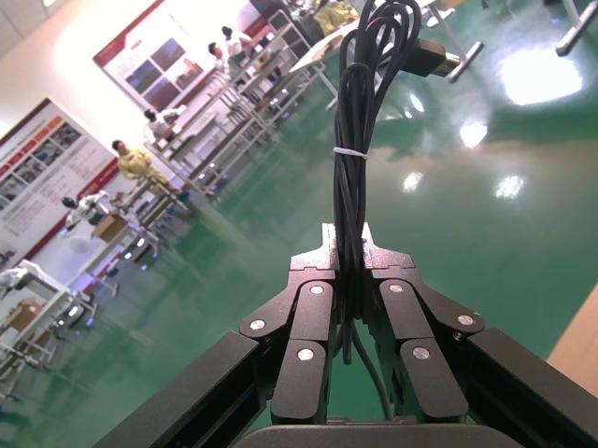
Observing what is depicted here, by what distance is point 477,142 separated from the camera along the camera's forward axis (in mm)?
2332

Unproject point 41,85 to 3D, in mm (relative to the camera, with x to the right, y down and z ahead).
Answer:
(-3330, -1801, 5418)

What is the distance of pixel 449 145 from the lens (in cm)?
252.5

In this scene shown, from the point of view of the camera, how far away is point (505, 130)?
2.23m

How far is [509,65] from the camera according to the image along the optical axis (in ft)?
8.86

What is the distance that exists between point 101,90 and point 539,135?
543.8cm

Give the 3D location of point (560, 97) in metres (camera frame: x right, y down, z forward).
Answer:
(1.400, -0.680, 2.104)

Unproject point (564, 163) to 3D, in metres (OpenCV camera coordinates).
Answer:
(1.185, -0.269, 1.746)

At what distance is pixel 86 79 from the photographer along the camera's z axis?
18.142 ft

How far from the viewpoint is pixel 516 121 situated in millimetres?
2211

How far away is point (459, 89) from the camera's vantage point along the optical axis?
2980 millimetres

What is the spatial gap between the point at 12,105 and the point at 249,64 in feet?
10.03

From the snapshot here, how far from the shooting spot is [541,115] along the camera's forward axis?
2.10m

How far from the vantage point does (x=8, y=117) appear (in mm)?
5348

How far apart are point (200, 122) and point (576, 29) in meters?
4.38
